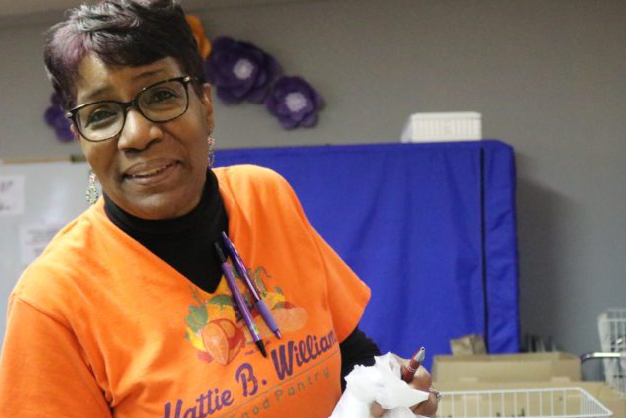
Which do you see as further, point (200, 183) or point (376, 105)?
point (376, 105)

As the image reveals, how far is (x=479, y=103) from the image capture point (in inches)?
137

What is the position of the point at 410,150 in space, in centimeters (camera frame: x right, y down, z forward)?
(39, -23, 290)

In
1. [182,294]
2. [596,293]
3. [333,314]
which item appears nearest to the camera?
[182,294]

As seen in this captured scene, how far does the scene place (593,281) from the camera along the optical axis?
11.2 feet

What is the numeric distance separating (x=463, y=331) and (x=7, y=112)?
272 centimetres

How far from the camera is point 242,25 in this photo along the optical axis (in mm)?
3655

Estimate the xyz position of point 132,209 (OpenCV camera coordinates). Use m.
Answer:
(-0.23, 0.00, 0.90)

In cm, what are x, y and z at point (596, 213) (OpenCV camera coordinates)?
(134, 2, 343)

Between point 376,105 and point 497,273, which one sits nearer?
point 497,273

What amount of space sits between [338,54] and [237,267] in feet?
9.06

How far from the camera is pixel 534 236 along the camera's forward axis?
3.44 meters

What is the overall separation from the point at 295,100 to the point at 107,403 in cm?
281

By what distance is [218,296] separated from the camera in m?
0.93

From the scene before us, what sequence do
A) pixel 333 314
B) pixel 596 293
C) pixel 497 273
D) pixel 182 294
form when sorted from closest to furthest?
pixel 182 294, pixel 333 314, pixel 497 273, pixel 596 293

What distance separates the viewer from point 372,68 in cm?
357

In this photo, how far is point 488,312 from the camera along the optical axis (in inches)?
111

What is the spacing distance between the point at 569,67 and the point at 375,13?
0.96 metres

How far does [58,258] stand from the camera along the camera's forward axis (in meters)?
0.86

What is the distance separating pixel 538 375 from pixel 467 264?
584 millimetres

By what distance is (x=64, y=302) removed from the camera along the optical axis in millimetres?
814

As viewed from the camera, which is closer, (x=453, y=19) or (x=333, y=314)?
(x=333, y=314)

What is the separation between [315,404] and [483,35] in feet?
9.47
